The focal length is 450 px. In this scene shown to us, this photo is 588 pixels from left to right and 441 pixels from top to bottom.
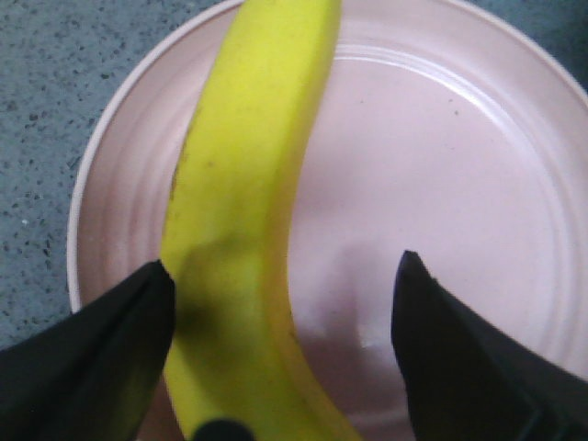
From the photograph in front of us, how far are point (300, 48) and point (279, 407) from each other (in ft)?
0.334

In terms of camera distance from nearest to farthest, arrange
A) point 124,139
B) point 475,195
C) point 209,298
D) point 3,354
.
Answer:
1. point 3,354
2. point 209,298
3. point 124,139
4. point 475,195

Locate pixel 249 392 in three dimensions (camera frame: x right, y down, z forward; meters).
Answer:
(-0.011, 0.049, 0.114)

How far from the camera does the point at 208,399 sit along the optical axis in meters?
0.115

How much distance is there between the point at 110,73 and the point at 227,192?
3.95 inches

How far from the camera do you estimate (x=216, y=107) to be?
0.132m

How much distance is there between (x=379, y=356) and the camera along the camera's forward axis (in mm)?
167

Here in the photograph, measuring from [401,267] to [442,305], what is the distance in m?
0.024

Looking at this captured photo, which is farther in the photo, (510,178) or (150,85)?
(510,178)

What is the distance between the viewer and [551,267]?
178mm

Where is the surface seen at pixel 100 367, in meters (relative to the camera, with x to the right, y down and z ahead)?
(-0.033, 0.029, 0.078)

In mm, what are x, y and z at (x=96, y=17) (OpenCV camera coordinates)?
(-85, -78, 195)

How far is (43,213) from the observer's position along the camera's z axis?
171 millimetres

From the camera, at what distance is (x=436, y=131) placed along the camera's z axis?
0.191 metres

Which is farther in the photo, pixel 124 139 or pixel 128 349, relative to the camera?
pixel 124 139

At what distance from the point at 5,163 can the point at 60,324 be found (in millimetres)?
123

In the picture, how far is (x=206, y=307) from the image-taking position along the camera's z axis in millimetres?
117

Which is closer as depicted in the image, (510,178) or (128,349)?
(128,349)

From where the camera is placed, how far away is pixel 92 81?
0.614ft

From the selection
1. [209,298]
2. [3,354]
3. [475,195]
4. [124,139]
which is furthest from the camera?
[475,195]

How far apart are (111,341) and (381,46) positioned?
159 mm

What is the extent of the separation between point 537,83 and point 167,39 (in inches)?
5.78

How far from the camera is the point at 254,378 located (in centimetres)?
11.5
